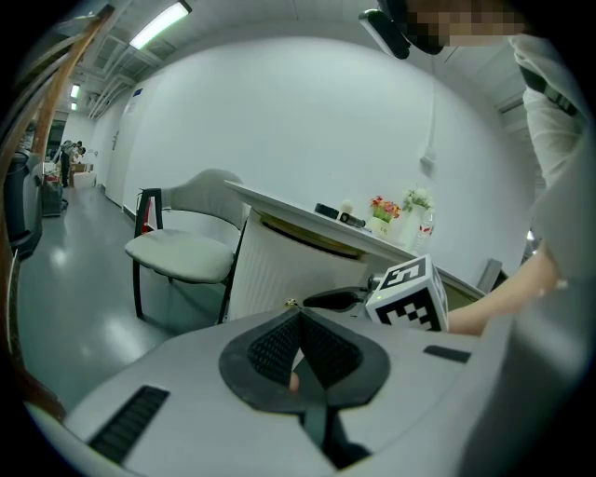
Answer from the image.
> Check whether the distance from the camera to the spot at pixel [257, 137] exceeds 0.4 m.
Yes
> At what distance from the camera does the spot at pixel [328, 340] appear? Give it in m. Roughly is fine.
~0.07 m
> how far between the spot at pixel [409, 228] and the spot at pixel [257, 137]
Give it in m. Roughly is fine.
~1.02 m
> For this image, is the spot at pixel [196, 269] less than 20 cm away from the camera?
No
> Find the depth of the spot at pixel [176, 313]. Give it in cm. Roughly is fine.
~59 cm
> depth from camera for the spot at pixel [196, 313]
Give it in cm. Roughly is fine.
~66 cm
